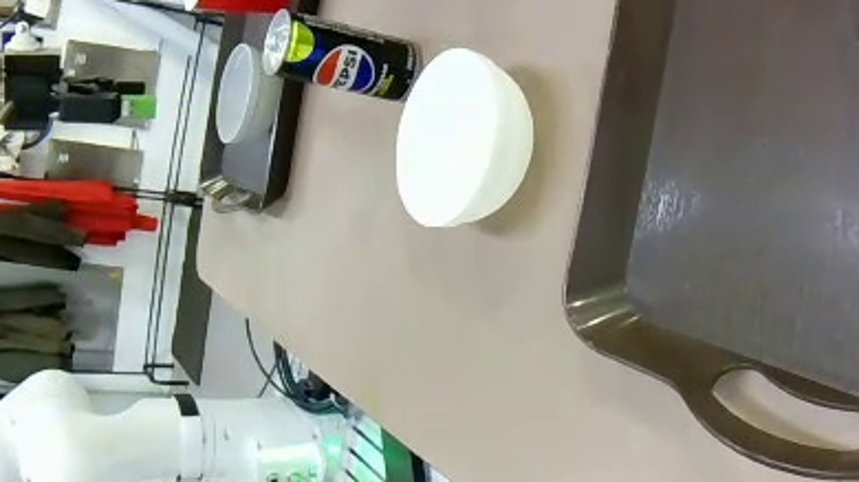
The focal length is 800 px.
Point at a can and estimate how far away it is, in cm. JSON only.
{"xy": [313, 49], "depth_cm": 56.6}
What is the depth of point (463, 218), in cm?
47.3
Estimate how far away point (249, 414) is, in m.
1.015
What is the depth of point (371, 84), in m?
0.604
